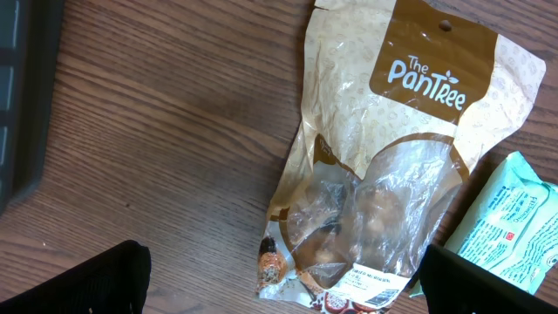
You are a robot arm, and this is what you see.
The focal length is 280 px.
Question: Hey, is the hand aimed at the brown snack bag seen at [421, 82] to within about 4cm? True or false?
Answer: false

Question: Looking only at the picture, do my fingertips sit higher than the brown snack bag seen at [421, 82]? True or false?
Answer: False.

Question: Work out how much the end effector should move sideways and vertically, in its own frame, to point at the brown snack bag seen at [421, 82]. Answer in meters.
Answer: Shift 0.080m right and 0.041m up.

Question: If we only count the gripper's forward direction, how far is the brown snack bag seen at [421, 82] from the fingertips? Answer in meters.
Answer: Around 0.090m forward.

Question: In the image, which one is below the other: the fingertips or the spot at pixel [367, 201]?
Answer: The fingertips appear below the spot at pixel [367, 201] in the image.

